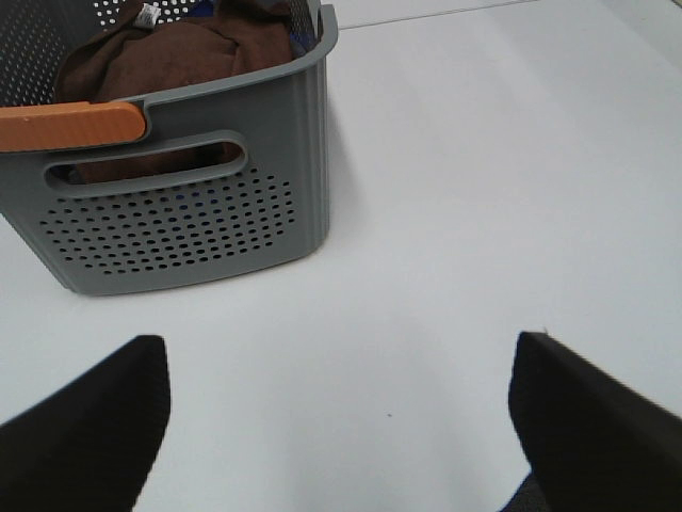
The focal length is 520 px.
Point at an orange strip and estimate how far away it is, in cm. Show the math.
Position in the image: (69, 125)
Opposite edges: (72, 103), (76, 149)
Apparent span = sqrt((76 - 72)**2 + (149 - 103)**2) = 46 px
True span ~ 2.5 cm
Depth = focal length * true span / apparent span = 520 * 2.5 / 46 = 28.3 cm
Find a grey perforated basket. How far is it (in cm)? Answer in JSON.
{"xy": [182, 213], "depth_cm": 36.3}
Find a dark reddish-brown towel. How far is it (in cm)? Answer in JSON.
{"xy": [176, 54], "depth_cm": 42.0}
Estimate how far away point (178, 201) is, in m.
0.353
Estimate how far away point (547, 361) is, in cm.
10.4
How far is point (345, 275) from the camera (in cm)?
44.4
